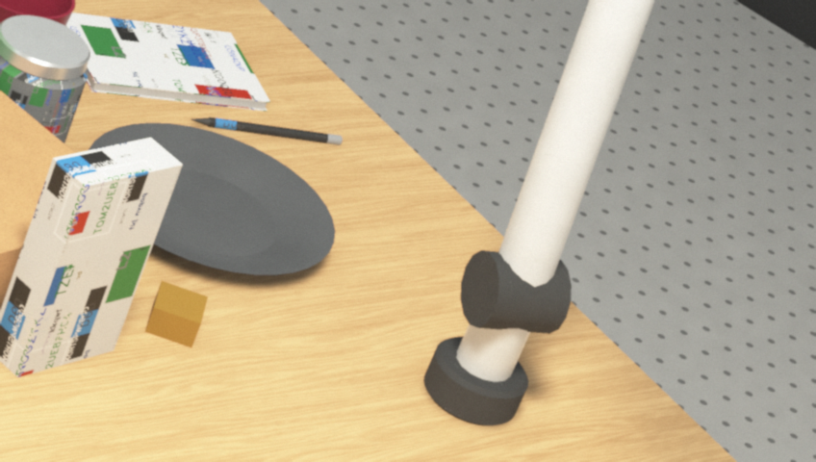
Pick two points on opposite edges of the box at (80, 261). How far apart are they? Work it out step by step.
True size ~ 18.4 cm
Edges: (40, 371), (124, 143)
Apparent size = sqrt((124 - 40)**2 + (371 - 143)**2) = 243 px
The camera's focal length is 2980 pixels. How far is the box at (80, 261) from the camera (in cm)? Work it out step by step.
Depth = focal length * true size / apparent size = 2980 * 18.4 / 243 = 225.6 cm
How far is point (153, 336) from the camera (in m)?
2.313
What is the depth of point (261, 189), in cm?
254.5
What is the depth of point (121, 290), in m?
2.233
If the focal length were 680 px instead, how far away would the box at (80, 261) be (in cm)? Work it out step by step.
Depth = focal length * true size / apparent size = 680 * 18.4 / 243 = 51.5 cm
